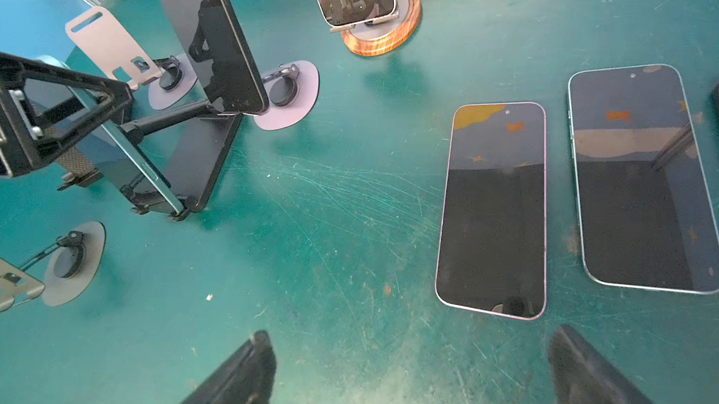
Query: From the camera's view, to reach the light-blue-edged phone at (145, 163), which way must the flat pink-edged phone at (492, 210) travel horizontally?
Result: left
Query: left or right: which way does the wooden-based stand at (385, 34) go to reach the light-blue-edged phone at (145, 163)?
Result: left
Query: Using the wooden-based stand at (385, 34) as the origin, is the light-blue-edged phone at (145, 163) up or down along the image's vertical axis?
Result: down
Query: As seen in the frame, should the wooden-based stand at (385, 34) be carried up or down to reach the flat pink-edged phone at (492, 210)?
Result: down
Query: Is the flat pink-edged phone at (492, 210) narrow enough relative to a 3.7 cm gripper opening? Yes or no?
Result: no
